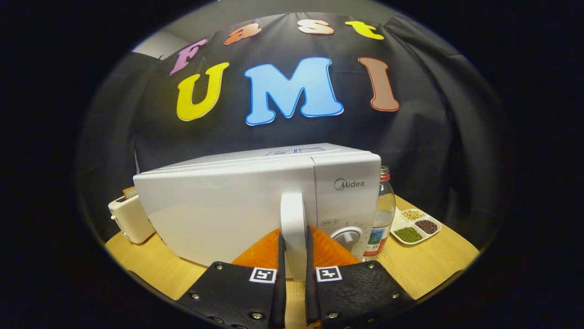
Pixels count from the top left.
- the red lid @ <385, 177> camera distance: 18.3 centimetres
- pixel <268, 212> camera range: 15.2 centimetres
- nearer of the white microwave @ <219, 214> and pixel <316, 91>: The white microwave @ <219, 214>
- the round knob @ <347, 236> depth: 14.6 centimetres
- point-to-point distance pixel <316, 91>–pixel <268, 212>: 47.6 centimetres
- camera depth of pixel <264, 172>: 14.2 centimetres
